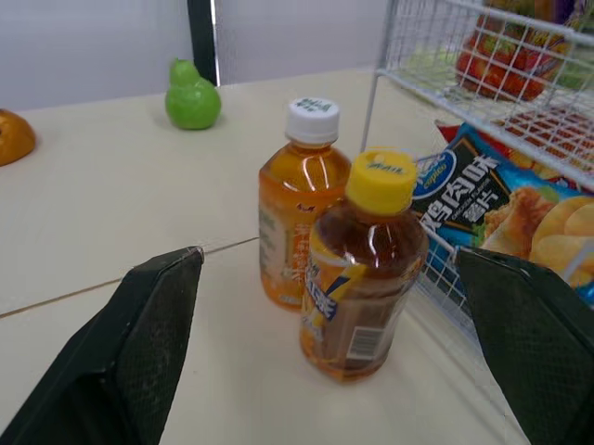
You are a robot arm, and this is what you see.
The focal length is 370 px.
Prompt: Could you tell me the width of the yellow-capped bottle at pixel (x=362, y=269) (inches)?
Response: About 2in, judging by the image.

